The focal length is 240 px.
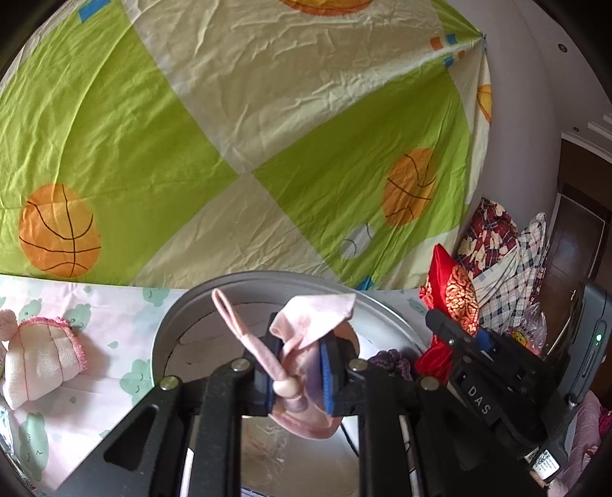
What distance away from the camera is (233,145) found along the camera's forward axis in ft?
0.746

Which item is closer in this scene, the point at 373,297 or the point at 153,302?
the point at 153,302

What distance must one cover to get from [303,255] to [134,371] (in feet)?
0.950

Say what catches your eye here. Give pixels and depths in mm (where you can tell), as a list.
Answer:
- round bin [386,306]
- pink cloth pouch [306,344]: 95 mm
- pink-trimmed knitted hat [46,359]

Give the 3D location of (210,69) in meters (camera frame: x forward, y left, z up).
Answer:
(0.165, 0.090, 0.197)

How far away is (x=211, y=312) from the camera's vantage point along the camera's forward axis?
0.257 m

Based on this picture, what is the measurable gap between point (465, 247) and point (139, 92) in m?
0.780

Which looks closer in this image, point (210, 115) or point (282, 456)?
point (282, 456)

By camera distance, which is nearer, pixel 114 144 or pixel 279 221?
pixel 114 144

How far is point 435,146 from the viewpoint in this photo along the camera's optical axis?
35.0 cm

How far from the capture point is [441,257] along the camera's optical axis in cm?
17.4

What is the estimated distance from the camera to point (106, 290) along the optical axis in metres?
0.240

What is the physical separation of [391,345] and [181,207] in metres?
0.314

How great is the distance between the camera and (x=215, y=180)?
9.59 inches

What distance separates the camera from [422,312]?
43.0 cm

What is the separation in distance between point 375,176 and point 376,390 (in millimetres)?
348

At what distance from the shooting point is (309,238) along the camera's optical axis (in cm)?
36.1

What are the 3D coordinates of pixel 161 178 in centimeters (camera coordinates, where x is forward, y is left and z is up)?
(21.0, 14.9, 9.0)
